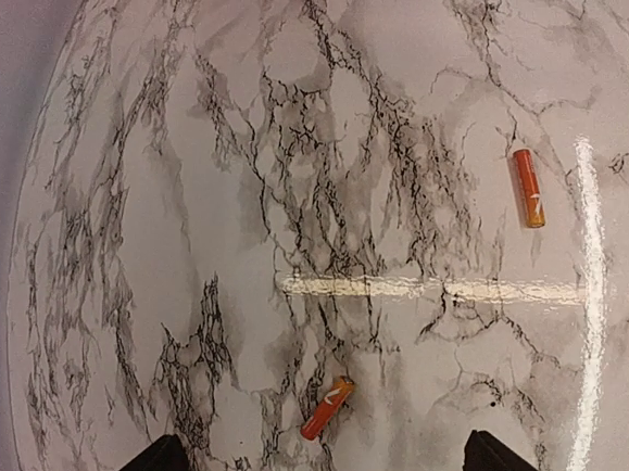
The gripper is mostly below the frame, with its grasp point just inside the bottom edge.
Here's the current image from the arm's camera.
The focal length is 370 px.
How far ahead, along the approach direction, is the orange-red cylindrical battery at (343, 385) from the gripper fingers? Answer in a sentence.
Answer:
The forward distance from the fingertips along the approach axis to the orange-red cylindrical battery at (343, 385) is 9 centimeters.
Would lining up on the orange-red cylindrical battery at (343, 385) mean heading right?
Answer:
Yes.
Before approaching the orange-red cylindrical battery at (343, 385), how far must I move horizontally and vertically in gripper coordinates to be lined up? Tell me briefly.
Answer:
Shift 1 centimeter to the right and 5 centimeters down.
